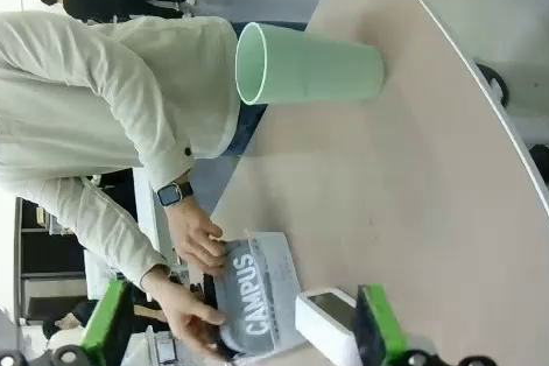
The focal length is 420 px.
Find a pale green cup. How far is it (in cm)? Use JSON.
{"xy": [283, 64], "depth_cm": 40.8}
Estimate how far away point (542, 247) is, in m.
0.267
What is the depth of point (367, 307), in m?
0.118
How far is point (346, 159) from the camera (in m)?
0.544
